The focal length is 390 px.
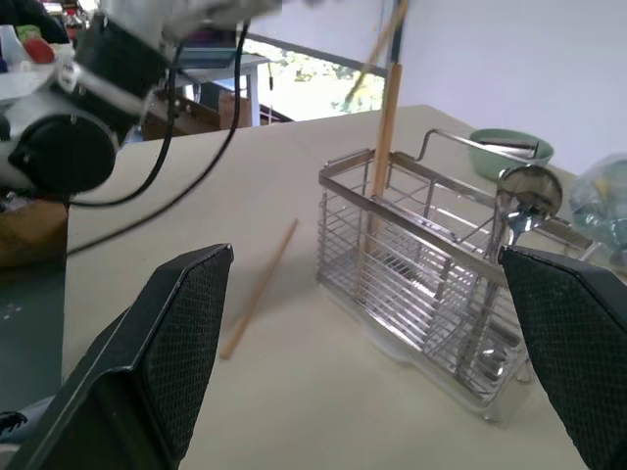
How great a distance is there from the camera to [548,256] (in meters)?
0.086

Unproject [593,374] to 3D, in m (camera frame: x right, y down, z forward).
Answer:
(0.050, 0.024, 0.067)

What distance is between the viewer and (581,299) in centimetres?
7.0

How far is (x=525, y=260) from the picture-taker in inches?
3.56

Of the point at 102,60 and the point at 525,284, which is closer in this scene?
the point at 525,284

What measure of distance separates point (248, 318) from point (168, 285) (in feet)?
1.053

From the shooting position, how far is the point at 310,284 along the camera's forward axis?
0.423 meters

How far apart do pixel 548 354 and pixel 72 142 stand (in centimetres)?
29.1

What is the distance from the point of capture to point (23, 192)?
26.8 cm

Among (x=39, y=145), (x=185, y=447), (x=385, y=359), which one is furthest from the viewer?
(x=385, y=359)

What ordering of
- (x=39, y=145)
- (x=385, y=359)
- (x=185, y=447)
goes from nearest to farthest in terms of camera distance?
(x=185, y=447) < (x=39, y=145) < (x=385, y=359)

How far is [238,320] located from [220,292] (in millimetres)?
299

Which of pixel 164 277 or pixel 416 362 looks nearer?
pixel 164 277

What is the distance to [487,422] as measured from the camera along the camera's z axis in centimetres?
29.9

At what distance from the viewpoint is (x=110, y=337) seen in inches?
2.43

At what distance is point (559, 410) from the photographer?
76mm

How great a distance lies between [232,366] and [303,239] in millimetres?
195

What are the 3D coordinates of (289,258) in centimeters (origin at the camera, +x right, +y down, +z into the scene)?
(-2.3, 2.7, 45.9)

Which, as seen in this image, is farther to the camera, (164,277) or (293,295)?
(293,295)

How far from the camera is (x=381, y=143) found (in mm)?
348

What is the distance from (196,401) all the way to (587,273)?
0.263 ft

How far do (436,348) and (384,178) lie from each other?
6.18 inches

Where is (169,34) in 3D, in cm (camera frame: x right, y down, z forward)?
(-9.8, -14.1, 27.0)
